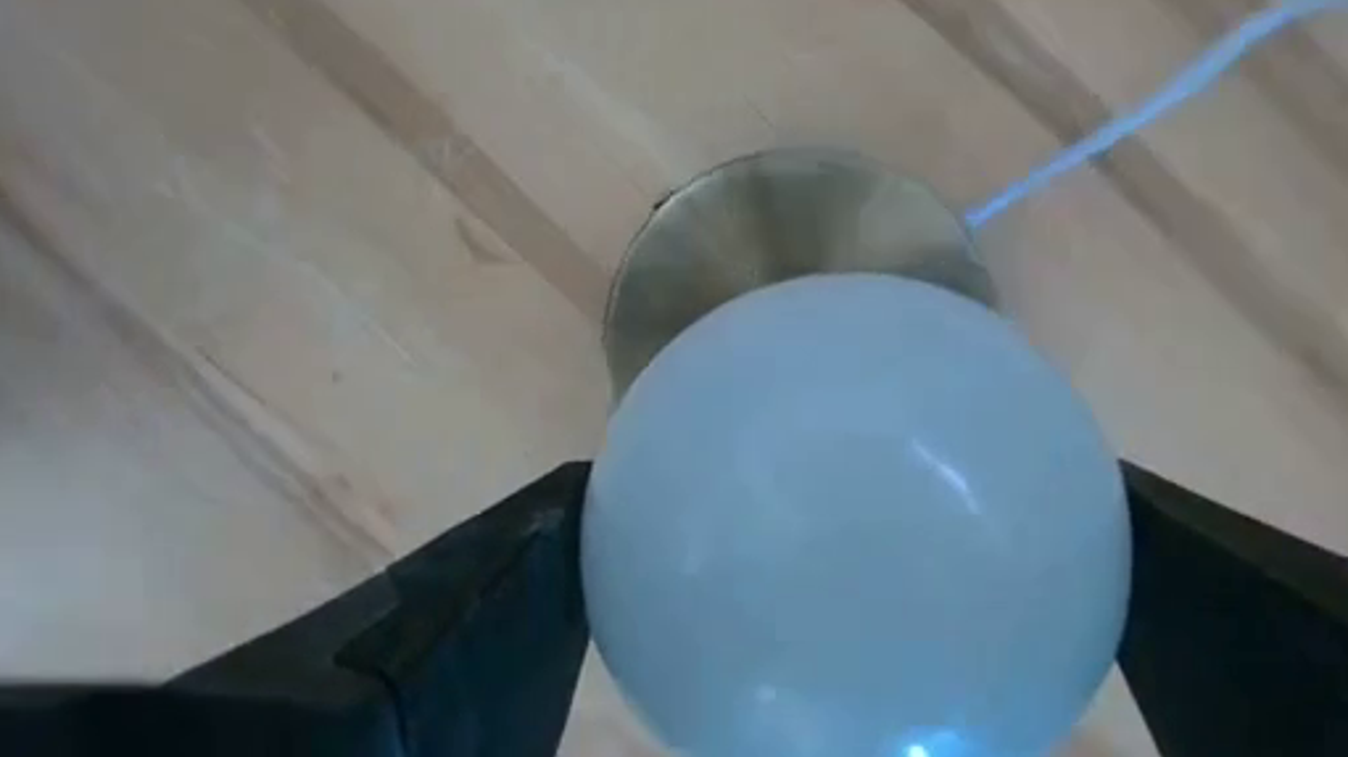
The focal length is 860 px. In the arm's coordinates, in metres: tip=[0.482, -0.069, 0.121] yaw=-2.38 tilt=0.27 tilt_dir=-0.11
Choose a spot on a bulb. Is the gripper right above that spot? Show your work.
Bulb: at (856, 518)
Spot straight below the gripper: (850, 501)
Offset right in the image ≈ 0.003 m
Offset up in the image ≈ 0.007 m
Image right, in the arm's axes = (cos(yaw), sin(yaw)) = (cos(-2.38), sin(-2.38)) = (-0.724, -0.690)
Image up, in the arm's axes = (-sin(yaw), cos(yaw)) = (0.690, -0.724)
Move = offset right × image right + offset up × image up = 0.003 × (-0.724, -0.690) + 0.007 × (0.690, -0.724) = (0.003, -0.007) m
Target = tip + move = (0.482, -0.069) + (0.003, -0.007) = (0.485, -0.076) m
Length of the move = √(0.003² + (-0.007)²) = 0.008 m
Lined up (within 0.02 m)? 0.008 < 0.02, so yes
